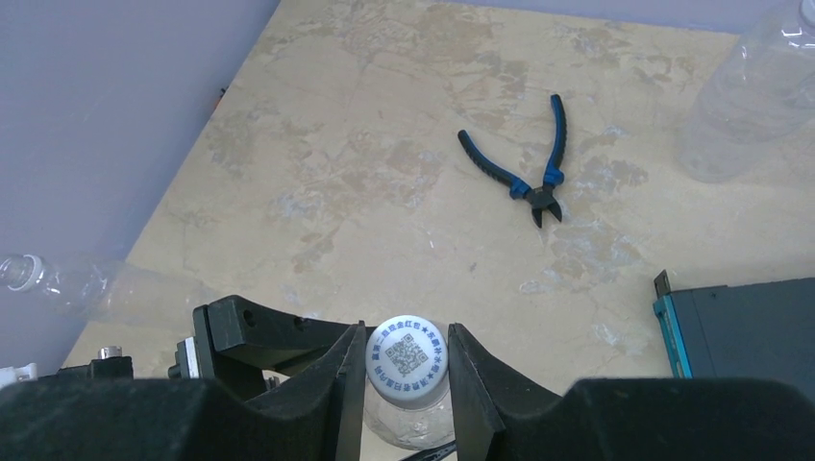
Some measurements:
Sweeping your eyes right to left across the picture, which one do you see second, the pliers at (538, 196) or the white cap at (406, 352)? The white cap
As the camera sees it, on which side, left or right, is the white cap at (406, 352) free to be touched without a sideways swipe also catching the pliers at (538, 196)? Left
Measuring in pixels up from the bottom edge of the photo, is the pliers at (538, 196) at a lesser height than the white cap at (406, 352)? No
